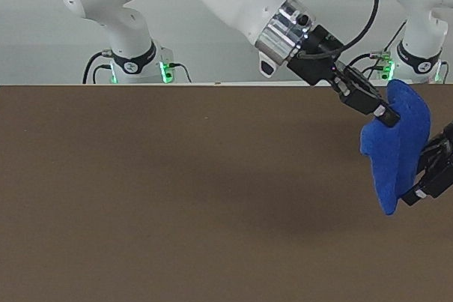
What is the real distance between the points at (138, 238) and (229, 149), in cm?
30.2
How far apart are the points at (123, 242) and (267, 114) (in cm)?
47.3
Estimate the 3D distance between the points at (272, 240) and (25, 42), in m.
1.491
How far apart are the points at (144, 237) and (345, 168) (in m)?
0.477
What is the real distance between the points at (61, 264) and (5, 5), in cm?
124.7
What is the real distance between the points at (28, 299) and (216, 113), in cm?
59.1
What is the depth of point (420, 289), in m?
0.917
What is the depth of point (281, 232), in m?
0.986
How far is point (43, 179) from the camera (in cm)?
105.3
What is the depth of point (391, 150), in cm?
68.2
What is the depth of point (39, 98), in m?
1.205
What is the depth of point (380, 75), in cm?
143.2
